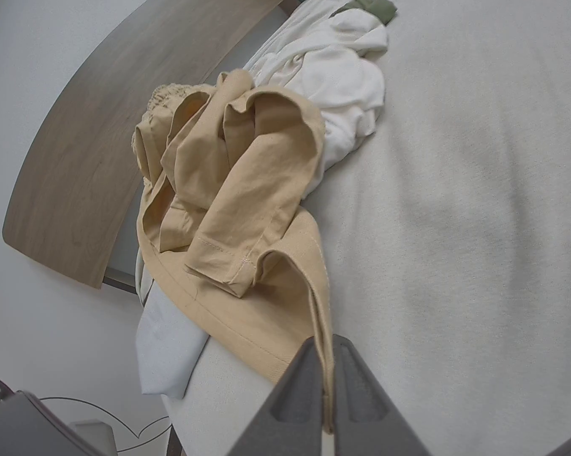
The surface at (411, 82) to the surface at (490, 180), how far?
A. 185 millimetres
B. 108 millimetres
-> B. 108 millimetres
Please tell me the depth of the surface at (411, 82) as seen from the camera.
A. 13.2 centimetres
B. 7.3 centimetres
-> A. 13.2 centimetres
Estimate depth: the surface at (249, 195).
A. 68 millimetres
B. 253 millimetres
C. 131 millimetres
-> C. 131 millimetres
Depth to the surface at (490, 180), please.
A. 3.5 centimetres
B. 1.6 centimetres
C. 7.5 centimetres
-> C. 7.5 centimetres
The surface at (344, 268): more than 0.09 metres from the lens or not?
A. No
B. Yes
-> B. Yes
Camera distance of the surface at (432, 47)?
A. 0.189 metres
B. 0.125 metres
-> B. 0.125 metres
